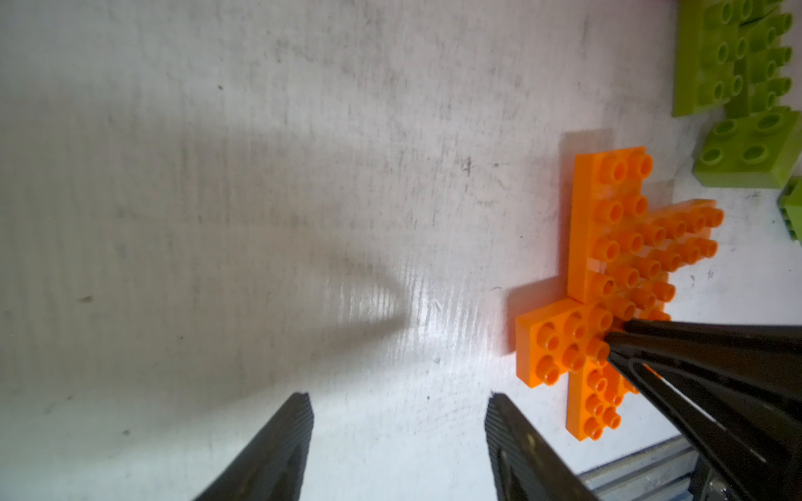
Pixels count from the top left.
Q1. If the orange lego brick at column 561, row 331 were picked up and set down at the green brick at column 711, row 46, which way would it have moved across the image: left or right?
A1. right

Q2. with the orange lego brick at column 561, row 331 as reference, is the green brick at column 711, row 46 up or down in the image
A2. up

